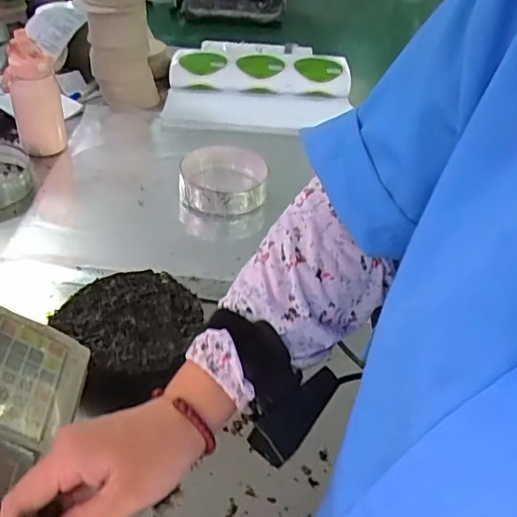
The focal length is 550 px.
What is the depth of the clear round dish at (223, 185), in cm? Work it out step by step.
Endpoints: (178, 181), (267, 181)
Physical size ≈ 18.4 cm
Size in pixels = 267 - 178 = 89 px
Depth = focal length * physical size / size in pixels = 550 * 18.4 / 89 = 113.7 cm
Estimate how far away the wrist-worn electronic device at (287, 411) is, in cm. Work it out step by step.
Endpoints: (335, 375), (258, 453)
Physical size ≈ 7.4 cm
Size in pixels = sqrt((335 - 258)^2 + (453 - 375)^2) = 110 px
Depth = focal length * physical size / size in pixels = 550 * 7.4 / 110 = 37.0 cm
